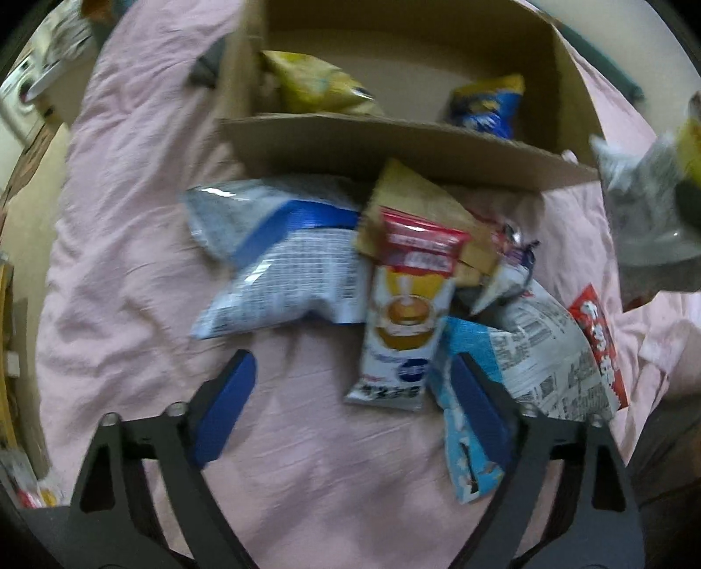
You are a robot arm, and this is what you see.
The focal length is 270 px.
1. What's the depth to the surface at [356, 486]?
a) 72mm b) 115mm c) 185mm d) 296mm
b)
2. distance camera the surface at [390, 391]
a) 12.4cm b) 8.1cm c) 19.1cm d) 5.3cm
a)
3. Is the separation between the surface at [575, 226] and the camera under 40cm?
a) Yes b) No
a)
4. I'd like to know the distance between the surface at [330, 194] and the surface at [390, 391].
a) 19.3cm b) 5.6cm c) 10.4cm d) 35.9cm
c)
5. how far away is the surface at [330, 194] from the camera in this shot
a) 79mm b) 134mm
b)
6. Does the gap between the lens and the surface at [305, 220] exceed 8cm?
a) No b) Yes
b)
